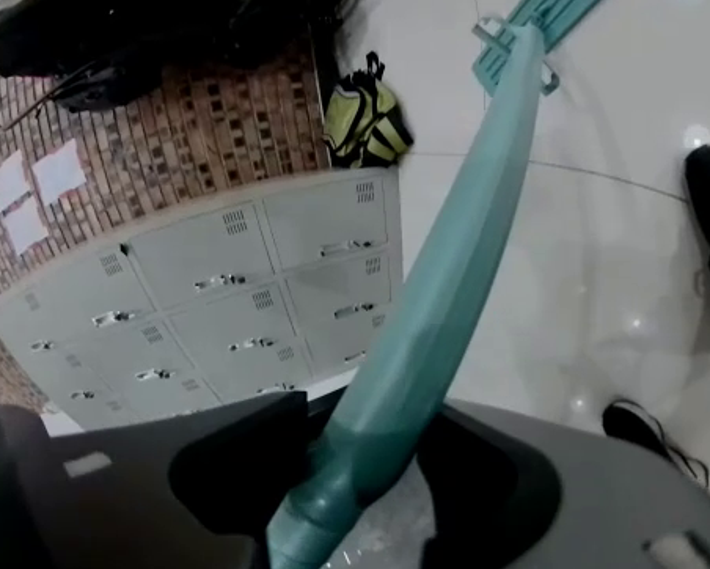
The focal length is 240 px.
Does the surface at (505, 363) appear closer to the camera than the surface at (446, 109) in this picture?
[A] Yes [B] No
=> [B]
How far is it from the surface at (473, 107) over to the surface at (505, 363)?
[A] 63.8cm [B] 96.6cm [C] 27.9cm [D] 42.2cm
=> [A]
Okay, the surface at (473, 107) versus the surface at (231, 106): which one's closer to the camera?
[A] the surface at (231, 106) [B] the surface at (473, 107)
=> [B]
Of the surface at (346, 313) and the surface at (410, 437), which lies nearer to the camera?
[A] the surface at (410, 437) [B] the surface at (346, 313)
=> [A]
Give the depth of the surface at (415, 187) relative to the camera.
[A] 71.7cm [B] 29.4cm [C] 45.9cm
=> [A]
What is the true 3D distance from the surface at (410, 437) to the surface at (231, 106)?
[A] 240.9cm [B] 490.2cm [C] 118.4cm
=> [C]
